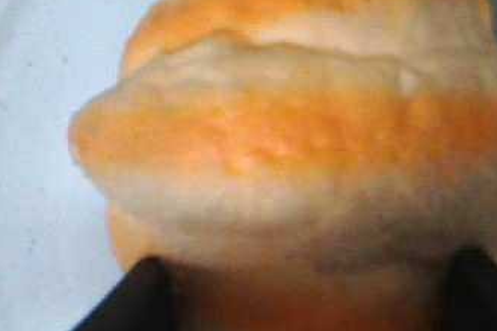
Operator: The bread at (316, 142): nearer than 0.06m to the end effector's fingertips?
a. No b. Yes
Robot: b.
